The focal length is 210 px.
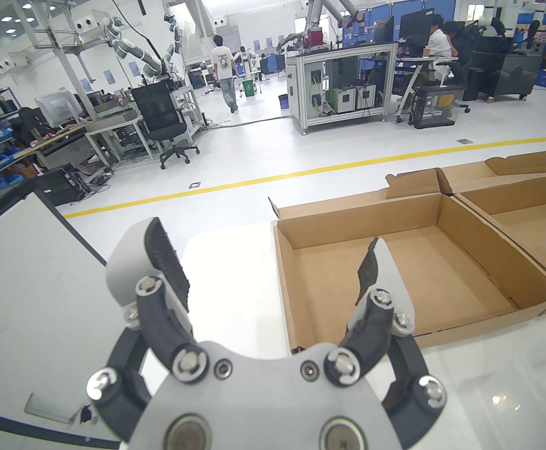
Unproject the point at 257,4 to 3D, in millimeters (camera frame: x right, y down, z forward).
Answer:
(-201, -5081, 4266)

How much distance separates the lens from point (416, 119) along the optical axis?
2440 mm

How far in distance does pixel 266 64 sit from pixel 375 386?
6.763 metres

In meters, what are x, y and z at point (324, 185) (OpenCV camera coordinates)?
(0.536, -0.388, 1.860)

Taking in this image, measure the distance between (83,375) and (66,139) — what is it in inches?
160.58

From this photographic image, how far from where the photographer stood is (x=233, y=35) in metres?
4.925

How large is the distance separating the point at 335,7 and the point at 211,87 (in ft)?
13.601

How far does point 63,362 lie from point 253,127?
371.2 centimetres

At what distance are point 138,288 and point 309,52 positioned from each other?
10.947 feet

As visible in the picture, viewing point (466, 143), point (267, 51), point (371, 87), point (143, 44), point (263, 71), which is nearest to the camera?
point (466, 143)

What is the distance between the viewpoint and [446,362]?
8.76 inches

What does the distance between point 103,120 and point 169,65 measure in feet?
4.673

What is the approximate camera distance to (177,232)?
1708 millimetres

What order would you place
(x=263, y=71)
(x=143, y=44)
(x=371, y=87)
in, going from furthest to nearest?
1. (x=263, y=71)
2. (x=143, y=44)
3. (x=371, y=87)

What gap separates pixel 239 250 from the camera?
1.438 feet

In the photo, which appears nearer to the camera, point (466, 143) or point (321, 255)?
point (321, 255)

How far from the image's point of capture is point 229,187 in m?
2.106

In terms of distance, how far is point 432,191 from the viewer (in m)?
0.380

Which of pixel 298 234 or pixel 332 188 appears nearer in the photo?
pixel 298 234

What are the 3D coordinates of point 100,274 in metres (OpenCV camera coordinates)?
(-0.438, 0.122, 0.519)

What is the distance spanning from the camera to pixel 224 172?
2410 millimetres

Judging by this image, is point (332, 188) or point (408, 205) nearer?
point (408, 205)

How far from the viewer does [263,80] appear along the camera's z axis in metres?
5.711
